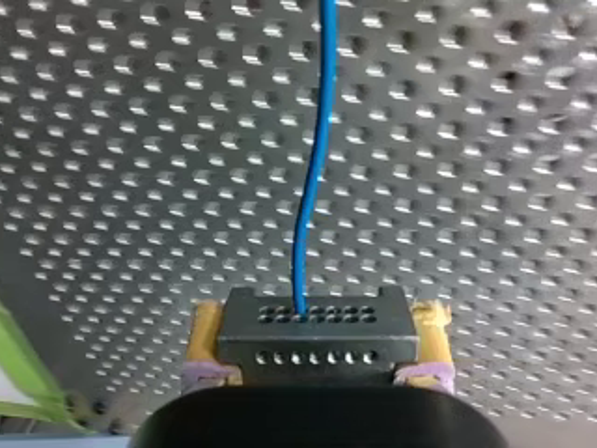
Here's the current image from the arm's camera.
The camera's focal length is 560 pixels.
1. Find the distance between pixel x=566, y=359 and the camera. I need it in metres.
Roughly 0.316 m.
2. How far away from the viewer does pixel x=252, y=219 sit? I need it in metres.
Roughly 0.295 m.
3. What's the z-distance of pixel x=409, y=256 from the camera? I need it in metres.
Roughly 0.290 m.
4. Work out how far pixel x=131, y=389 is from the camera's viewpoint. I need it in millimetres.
Roughly 427 mm.
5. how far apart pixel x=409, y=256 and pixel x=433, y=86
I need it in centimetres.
Roughly 9.4 cm.
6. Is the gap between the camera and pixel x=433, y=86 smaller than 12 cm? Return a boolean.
False
